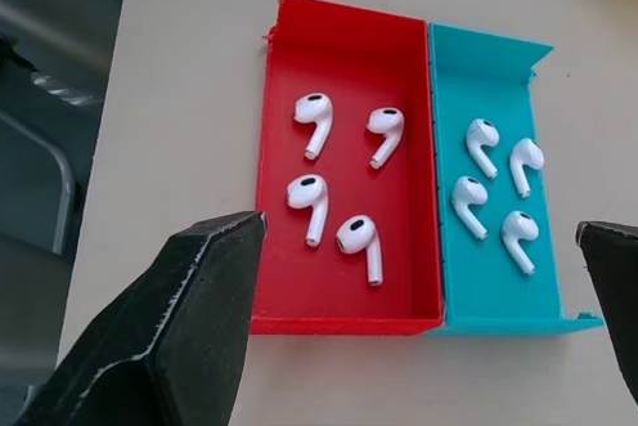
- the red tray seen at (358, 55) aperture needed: 78 millimetres
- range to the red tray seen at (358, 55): 263 millimetres
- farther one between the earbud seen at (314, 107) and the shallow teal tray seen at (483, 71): the shallow teal tray
